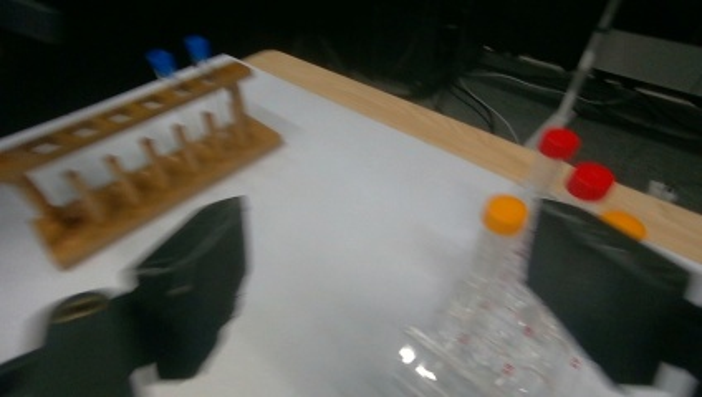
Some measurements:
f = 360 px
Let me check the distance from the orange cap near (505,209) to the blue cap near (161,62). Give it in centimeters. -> 31.0
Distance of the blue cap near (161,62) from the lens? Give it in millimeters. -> 319
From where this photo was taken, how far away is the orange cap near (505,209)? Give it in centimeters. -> 18.2
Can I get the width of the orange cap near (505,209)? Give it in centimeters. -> 1.9
